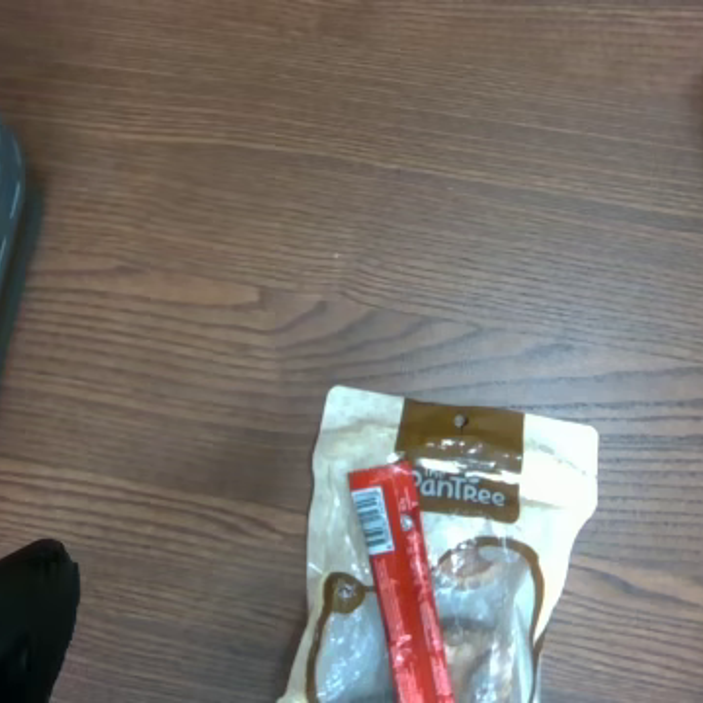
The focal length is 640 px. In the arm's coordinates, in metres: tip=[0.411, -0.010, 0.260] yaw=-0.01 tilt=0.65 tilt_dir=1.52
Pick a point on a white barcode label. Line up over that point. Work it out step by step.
White barcode label: pixel (370, 518)
Spot straight below the gripper: (383, 508)
Offset right in the image: about -0.007 m
Offset up in the image: about -0.005 m
Image right, in the arm's axes = (cos(yaw), sin(yaw)) = (cos(-0.01), sin(-0.01)) = (1.000, -0.010)
Image up, in the arm's axes = (-sin(yaw), cos(yaw)) = (0.010, 1.000)
Move = offset right * image right + offset up * image up = -0.007 * (1.000, -0.010) + (-0.005) * (0.010, 1.000) = (-0.007, -0.005) m
New position = tip + move = (0.411, -0.010) + (-0.007, -0.005) = (0.404, -0.015) m
Distance to move = sqrt((-0.007)^2 + (-0.005)^2) = 0.009 m
Lined up before moving (within 0.02 m)? 0.009 < 0.02, so yes
